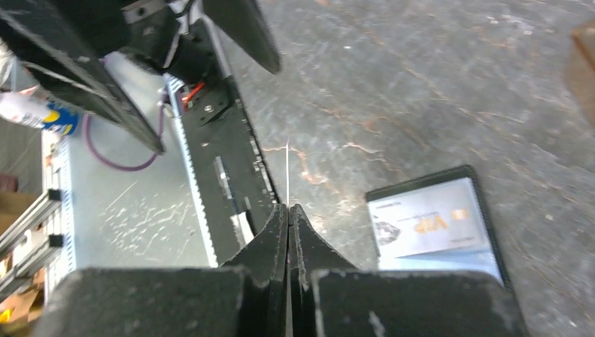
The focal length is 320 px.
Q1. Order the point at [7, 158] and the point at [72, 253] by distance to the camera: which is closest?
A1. The point at [72, 253]

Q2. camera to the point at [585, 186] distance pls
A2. Around 252 millimeters

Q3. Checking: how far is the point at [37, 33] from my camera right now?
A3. Around 131 millimeters

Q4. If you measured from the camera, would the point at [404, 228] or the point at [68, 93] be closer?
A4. The point at [68, 93]

